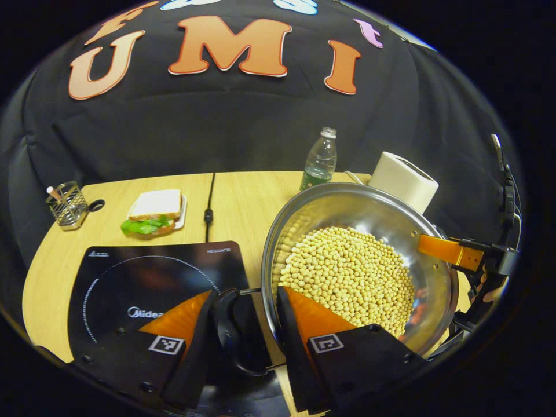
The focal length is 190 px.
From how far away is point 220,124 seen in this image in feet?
1.68

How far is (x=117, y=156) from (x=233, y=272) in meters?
0.61

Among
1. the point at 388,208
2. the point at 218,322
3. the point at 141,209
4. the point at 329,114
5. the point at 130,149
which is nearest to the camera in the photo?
the point at 218,322

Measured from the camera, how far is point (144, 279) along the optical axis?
0.577 feet

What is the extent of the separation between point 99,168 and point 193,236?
0.55 metres

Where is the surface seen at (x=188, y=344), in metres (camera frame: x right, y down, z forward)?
(-0.039, 0.075, 0.058)

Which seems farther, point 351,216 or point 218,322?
point 351,216

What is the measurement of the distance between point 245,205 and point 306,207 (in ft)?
0.85

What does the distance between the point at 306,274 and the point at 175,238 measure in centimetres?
26.0

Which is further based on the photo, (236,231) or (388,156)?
(388,156)

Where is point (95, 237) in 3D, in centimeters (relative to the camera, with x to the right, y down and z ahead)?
(-38.3, 7.2, 24.5)

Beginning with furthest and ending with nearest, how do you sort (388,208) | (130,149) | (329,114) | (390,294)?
(329,114) > (130,149) > (388,208) > (390,294)

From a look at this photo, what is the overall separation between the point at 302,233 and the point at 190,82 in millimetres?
554

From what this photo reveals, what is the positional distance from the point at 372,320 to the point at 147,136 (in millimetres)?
720

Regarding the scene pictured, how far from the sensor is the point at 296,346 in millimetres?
65

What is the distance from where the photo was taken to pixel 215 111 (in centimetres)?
47.5

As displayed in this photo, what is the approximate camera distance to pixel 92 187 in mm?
383

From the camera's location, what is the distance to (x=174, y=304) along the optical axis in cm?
16.3

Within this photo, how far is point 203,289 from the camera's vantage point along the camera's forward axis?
0.19 metres

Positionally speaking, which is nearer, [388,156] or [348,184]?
[348,184]

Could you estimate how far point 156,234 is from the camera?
0.30 m

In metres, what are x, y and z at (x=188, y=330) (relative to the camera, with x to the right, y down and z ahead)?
(-0.045, 0.076, 0.071)

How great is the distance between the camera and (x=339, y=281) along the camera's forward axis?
191 millimetres
